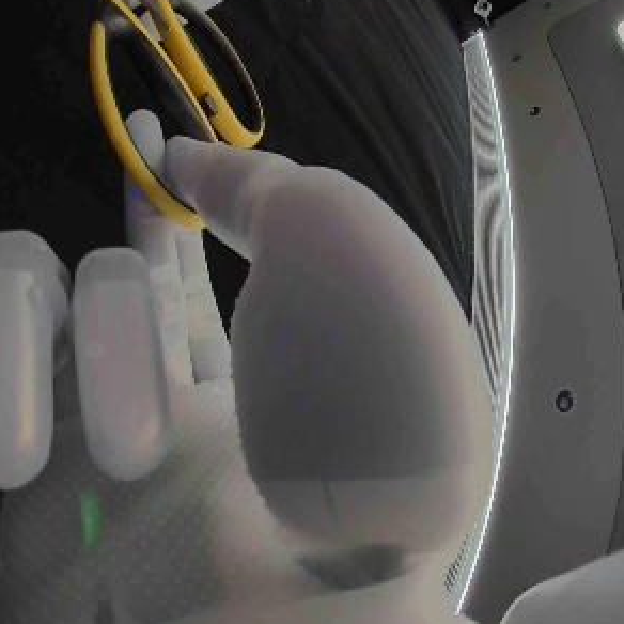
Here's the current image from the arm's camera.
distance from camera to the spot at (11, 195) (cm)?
around 25.1 centimetres
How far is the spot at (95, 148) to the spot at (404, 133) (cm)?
around 105.5 centimetres
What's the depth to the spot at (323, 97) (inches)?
around 28.2 inches
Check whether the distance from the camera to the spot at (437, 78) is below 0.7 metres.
nope
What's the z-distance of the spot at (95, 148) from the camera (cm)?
around 33.8 centimetres
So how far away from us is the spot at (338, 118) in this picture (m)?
around 0.756 metres
